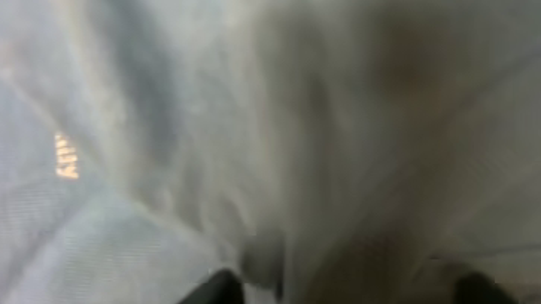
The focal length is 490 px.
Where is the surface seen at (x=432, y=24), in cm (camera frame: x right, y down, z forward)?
(3.5, -2.8, 10.0)

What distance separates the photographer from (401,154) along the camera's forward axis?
0.335ft

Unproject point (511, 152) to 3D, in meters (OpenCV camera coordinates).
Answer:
(0.051, 0.000, 0.097)

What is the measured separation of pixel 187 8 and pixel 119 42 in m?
0.02

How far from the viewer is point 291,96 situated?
10.8 cm

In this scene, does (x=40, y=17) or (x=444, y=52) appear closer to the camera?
(x=444, y=52)

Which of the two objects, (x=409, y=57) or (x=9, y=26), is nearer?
(x=409, y=57)

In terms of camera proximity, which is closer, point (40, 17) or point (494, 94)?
point (494, 94)

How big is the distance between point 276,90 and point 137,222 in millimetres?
47

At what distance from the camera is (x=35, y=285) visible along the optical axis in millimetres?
134

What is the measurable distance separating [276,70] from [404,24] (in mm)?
30

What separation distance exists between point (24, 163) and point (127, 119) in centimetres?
3.0

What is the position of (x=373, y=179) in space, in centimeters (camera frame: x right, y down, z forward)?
(2.3, 0.6, 10.4)

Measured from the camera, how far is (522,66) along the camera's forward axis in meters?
0.10

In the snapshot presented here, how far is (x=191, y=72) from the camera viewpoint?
117 mm

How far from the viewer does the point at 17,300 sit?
0.14m

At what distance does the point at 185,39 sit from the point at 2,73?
49mm

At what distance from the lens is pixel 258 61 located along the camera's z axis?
0.364 ft

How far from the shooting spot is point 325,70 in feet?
0.35

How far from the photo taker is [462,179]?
99mm
